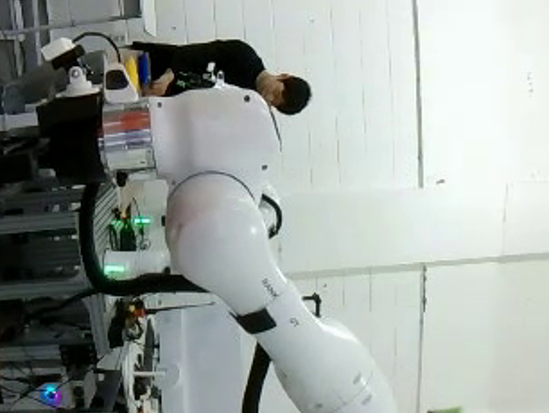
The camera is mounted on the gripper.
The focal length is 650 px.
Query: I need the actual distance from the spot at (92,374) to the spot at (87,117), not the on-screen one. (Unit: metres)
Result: Around 2.03 m.
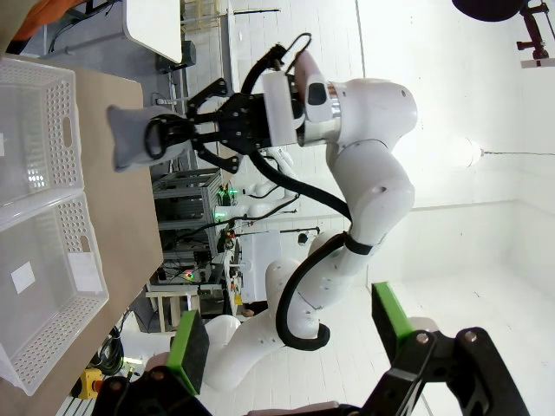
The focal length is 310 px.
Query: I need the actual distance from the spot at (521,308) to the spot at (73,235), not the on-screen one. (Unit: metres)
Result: Around 4.47 m.
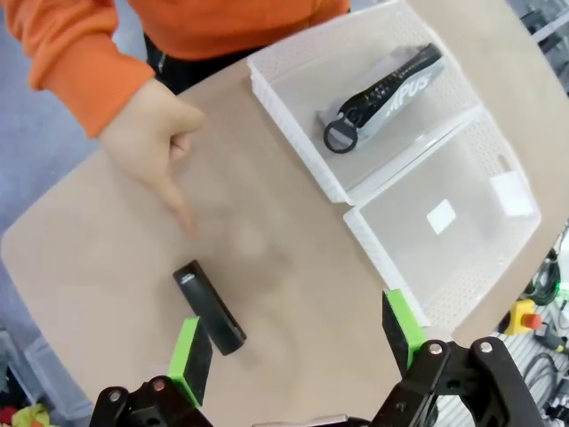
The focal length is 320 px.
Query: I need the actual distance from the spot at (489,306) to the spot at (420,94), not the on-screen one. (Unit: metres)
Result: Around 0.38 m.
